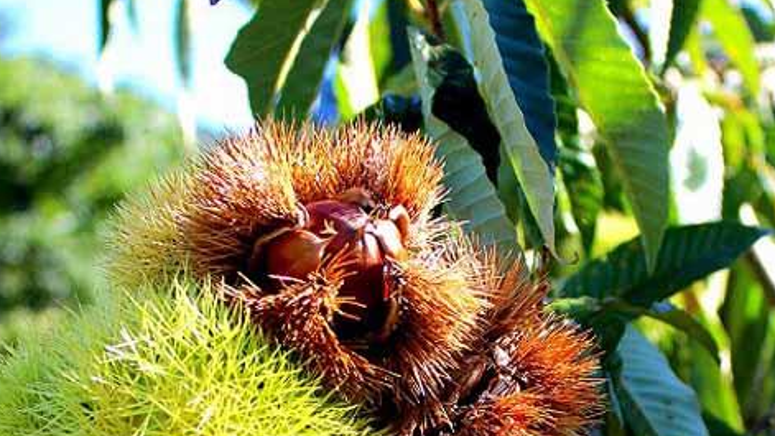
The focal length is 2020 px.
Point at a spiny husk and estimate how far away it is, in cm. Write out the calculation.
Location: (320, 300)
Edges: (158, 185), (477, 320)
Apparent size = √((477 - 158)² + (320 - 185)²) = 346 px
True size ≈ 7.4 cm
Depth = focal length · true size / apparent size = 2020 · 7.4 / 346 = 43.2 cm
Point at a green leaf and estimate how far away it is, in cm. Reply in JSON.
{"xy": [591, 61], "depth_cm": 50.0}
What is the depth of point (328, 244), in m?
0.419
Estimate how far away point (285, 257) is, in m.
0.422
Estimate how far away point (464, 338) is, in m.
0.432
